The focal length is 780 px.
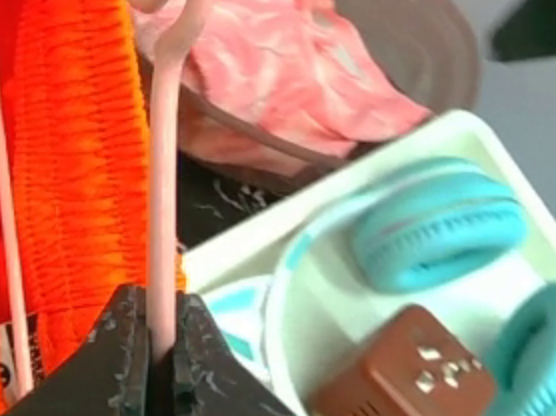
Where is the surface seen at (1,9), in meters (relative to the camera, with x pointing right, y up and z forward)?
(-0.075, 0.054, 0.202)

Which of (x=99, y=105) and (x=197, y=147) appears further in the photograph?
(x=197, y=147)

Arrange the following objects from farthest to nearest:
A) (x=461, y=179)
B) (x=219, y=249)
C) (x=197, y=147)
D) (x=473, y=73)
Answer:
(x=473, y=73), (x=197, y=147), (x=461, y=179), (x=219, y=249)

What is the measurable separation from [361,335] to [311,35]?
1.634ft

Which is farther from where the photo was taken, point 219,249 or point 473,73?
point 473,73

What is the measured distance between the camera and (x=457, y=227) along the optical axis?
15.65 inches

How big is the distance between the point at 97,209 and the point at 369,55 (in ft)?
2.46

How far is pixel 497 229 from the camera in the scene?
406 mm

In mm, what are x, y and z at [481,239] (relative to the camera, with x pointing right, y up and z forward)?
(100, -15, 403)

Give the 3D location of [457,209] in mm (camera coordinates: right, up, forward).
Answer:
(87, 0, 400)

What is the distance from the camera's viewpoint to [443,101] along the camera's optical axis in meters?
0.85

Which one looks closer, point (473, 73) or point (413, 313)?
point (413, 313)

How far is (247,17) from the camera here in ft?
2.60

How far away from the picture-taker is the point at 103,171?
0.21m

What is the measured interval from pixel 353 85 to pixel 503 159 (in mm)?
393

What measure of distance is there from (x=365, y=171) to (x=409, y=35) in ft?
1.67

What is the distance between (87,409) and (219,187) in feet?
2.22

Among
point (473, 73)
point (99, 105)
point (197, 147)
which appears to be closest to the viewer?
point (99, 105)

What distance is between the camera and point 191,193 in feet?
2.43

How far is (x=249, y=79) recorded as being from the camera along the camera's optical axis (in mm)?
716

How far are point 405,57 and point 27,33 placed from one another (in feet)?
2.46

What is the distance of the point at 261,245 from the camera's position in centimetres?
38.9

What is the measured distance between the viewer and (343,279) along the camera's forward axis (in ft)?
1.43
